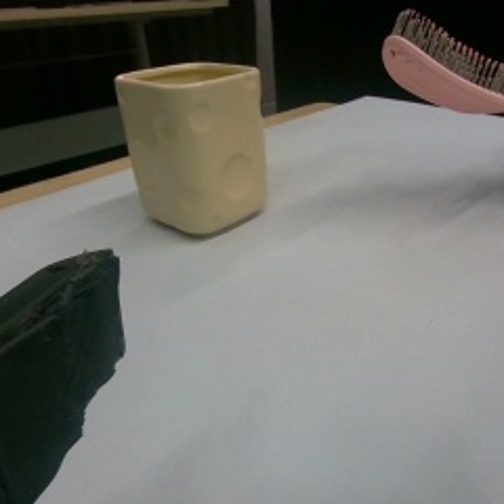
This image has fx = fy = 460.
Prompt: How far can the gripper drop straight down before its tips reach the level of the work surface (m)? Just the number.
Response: 0.099

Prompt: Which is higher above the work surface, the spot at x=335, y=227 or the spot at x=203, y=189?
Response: spot at x=203, y=189

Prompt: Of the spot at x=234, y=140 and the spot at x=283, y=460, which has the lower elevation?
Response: spot at x=283, y=460

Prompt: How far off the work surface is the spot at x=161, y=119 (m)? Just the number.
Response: 0.089

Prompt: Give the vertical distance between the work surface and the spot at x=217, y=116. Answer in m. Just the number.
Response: 0.088

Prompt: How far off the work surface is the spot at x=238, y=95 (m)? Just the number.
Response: 0.098

